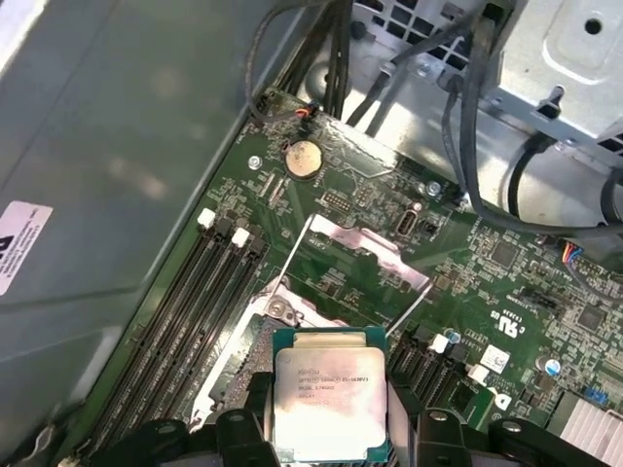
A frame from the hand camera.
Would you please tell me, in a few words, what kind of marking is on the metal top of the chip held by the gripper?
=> Small lines of grey printed or etched text
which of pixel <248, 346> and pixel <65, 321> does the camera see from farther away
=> Pixel <248, 346>.
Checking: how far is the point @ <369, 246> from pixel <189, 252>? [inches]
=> Around 3.9 inches.
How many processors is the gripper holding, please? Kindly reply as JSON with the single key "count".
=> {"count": 1}
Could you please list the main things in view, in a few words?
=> Processor, gripper, circuit board, memory slots, cables, coin battery, metal case
